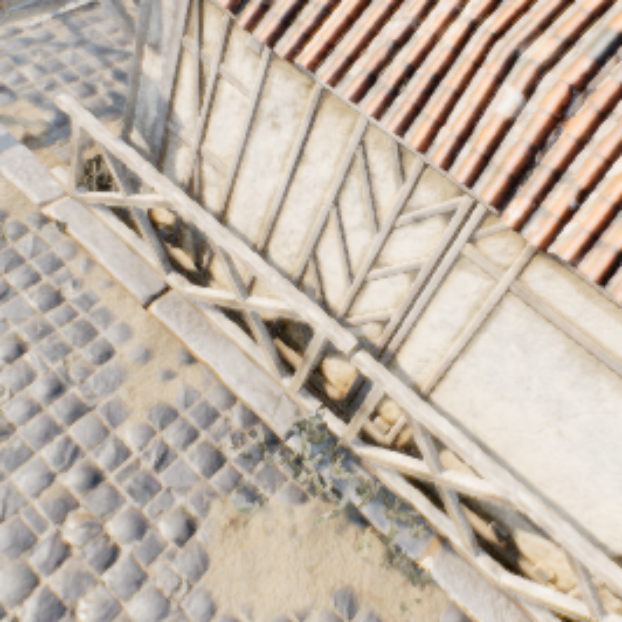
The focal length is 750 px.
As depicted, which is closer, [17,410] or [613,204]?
[613,204]

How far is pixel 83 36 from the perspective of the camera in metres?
8.80

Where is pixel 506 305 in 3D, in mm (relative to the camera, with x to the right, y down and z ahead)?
(1317, -75, 5075)

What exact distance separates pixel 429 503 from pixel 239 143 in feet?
10.8

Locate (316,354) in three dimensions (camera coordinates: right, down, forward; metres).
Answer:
(0.06, 0.29, 6.18)

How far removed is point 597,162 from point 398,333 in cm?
212

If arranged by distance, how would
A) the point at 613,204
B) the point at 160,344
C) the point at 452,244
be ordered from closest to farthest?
the point at 613,204, the point at 452,244, the point at 160,344

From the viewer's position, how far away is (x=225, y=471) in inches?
251

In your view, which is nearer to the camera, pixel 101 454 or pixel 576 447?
pixel 576 447

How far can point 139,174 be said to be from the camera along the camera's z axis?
635 cm

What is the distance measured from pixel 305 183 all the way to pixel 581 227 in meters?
2.14

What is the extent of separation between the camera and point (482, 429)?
19.5 feet

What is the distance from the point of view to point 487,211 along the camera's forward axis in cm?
470

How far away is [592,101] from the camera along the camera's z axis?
4356 mm

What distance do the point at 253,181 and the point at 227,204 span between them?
46 cm

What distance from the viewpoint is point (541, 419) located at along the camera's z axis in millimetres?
5482

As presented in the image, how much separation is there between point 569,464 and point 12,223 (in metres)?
5.22

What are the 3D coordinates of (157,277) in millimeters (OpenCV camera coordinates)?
(-1420, -373, 7115)

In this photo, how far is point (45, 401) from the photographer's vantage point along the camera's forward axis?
6.27 meters

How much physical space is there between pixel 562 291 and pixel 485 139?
3.54 feet

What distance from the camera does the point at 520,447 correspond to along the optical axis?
5.79m

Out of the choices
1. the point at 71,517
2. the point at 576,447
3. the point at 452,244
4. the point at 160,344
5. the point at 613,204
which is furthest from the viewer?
the point at 160,344

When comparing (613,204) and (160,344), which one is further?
(160,344)
